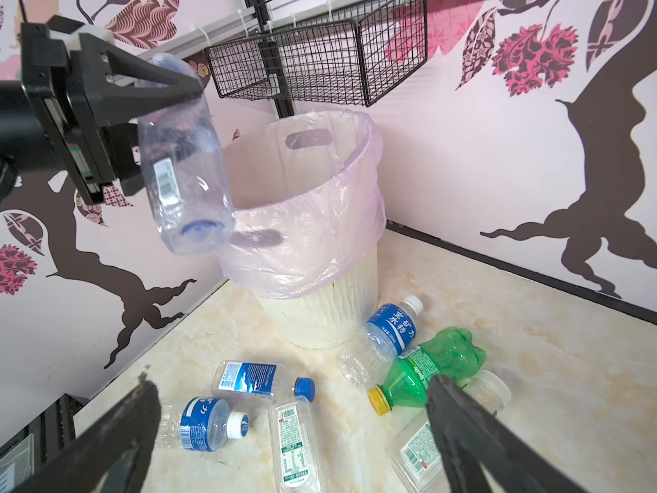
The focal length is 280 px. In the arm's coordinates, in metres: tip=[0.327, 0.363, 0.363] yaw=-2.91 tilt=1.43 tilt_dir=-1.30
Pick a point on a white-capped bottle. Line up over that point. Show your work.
White-capped bottle: pixel (416, 457)
Where the gripper would land: below the image
Offset right in the image ≈ 0.061 m
Offset up in the image ≈ 0.063 m
Image right, in the arm's axes = (cos(yaw), sin(yaw)) = (cos(-2.91), sin(-2.91)) = (-0.973, -0.230)
Image up, in the arm's axes = (-sin(yaw), cos(yaw)) = (0.230, -0.973)
Move = offset right × image right + offset up × image up = 0.061 × (-0.973, -0.230) + 0.063 × (0.230, -0.973) = (-0.045, -0.075) m
Target = tip + move = (0.327, 0.363) + (-0.045, -0.075) = (0.282, 0.288) m
Length of the move = √((-0.045)² + (-0.075)²) = 0.087 m
Lined up before the move (within 0.02 m)? 0.087 ≥ 0.02, so no
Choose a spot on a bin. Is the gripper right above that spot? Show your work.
Bin: pixel (320, 307)
Where the gripper would land: below the image
Offset right in the image ≈ -0.018 m
Offset up in the image ≈ 0.222 m
Image right, in the arm's axes = (cos(yaw), sin(yaw)) = (cos(-2.91), sin(-2.91)) = (-0.973, -0.230)
Image up, in the arm's axes = (-sin(yaw), cos(yaw)) = (0.230, -0.973)
Move = offset right × image right + offset up × image up = -0.018 × (-0.973, -0.230) + 0.222 × (0.230, -0.973) = (0.069, -0.212) m
Target = tip + move = (0.327, 0.363) + (0.069, -0.212) = (0.396, 0.151) m
Length of the move = √(0.069² + (-0.212)²) = 0.223 m
Lined up (within 0.02 m)? 0.223 ≥ 0.02, so no
